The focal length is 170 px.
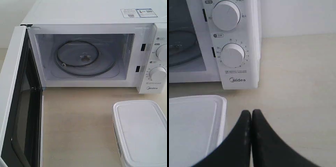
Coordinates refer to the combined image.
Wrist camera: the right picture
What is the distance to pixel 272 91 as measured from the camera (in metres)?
0.415

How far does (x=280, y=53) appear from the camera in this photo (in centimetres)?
56.6

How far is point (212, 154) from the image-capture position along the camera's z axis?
0.069 metres

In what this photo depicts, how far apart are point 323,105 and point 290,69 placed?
155 mm

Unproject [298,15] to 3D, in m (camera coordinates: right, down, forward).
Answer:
(0.166, -0.248, 0.619)

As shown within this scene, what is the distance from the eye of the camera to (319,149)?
288mm

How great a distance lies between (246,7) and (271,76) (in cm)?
22.0

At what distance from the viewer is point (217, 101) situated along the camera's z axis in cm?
31.1

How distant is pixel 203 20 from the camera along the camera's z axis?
0.324 meters

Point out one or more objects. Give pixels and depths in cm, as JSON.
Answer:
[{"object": "container", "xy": [183, 129], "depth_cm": 27.0}]

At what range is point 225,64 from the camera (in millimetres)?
339

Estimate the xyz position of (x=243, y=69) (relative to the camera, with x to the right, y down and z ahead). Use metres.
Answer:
(-0.019, -0.030, 0.356)

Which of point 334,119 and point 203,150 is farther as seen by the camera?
point 334,119

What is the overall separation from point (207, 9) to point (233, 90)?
20.4cm

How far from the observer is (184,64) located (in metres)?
0.448

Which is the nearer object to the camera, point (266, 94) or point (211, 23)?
point (211, 23)

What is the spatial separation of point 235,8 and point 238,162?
0.262m
